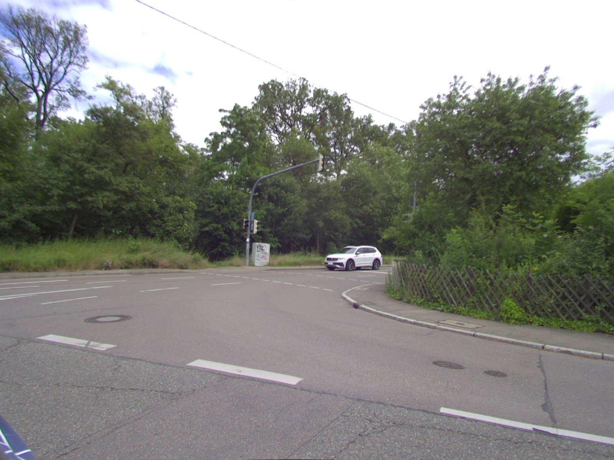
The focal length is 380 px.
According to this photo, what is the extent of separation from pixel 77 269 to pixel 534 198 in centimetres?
1870

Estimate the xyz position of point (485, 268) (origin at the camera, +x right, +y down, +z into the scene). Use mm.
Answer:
(4512, 958, 9855)

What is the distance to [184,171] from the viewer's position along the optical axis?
28215mm

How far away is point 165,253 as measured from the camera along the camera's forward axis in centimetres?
2103

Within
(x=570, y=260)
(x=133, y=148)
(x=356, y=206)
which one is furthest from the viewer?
(x=356, y=206)

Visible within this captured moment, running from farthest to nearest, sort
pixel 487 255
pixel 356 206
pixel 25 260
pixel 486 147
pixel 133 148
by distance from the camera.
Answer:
pixel 356 206 → pixel 133 148 → pixel 25 260 → pixel 486 147 → pixel 487 255

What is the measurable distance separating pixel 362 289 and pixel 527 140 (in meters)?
7.23

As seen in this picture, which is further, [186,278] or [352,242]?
[352,242]

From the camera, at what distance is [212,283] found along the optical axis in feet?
50.2

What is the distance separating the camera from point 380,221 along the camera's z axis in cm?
4163

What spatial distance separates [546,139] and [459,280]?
16.6 ft

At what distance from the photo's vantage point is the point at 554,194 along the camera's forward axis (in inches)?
509

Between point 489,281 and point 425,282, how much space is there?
1895mm

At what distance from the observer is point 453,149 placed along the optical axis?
1305 centimetres

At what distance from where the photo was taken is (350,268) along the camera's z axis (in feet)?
82.6

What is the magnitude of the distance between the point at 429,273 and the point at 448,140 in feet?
15.1

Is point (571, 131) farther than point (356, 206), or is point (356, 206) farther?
point (356, 206)

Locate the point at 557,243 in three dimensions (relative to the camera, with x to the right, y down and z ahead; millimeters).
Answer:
(6002, 318, 9396)

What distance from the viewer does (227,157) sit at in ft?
102

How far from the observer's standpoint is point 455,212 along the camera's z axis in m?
12.9

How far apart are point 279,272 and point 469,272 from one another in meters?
15.0

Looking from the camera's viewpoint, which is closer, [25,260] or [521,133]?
[521,133]

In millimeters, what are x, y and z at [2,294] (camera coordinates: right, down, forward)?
(-8355, 1734, 10246)
